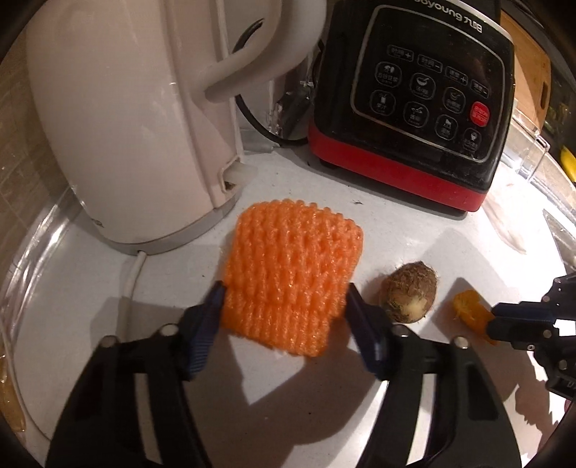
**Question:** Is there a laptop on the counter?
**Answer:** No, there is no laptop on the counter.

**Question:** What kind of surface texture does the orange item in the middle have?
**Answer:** Bumpy, knitted-looking texture

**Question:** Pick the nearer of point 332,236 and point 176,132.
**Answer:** It's point 176,132.

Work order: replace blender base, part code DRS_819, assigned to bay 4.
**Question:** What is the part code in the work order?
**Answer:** DRS_819

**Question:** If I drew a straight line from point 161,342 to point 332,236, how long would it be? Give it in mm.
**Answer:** My estimate is 86 mm.

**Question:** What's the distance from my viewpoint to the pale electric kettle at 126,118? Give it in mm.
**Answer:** Depth: 56 mm.

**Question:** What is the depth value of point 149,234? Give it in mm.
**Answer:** Close to 100 mm.

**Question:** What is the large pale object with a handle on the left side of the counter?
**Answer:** An electric kettle

